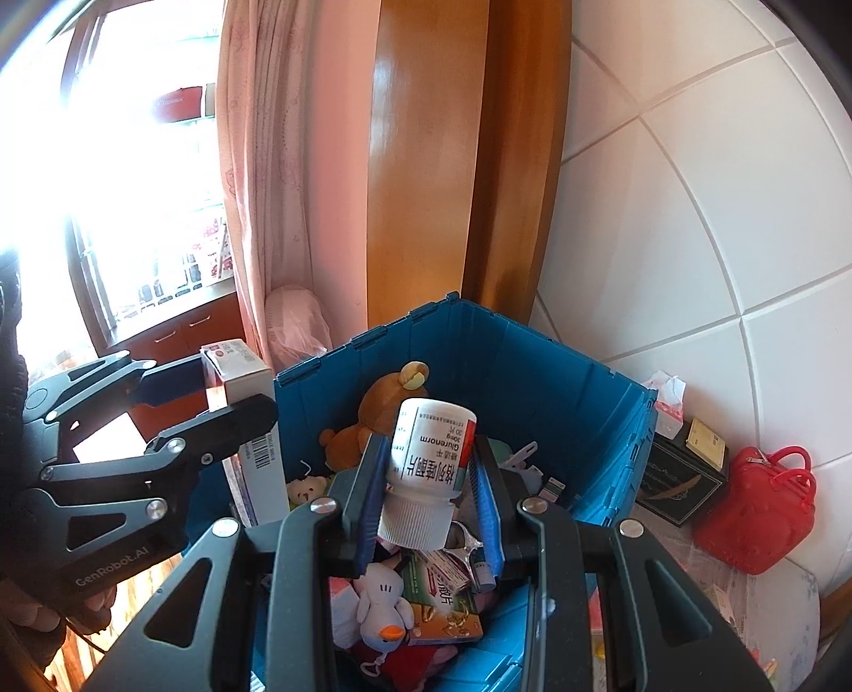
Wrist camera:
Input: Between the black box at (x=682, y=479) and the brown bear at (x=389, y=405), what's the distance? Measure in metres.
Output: 0.586 m
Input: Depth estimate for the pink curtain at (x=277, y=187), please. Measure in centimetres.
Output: 104.4 cm
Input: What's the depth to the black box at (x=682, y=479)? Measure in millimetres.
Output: 466 mm
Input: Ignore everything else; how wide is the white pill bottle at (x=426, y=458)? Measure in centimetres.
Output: 2.5 cm
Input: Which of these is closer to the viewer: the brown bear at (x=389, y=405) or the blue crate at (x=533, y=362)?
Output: the brown bear
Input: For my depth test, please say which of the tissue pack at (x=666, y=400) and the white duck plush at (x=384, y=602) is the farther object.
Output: the tissue pack
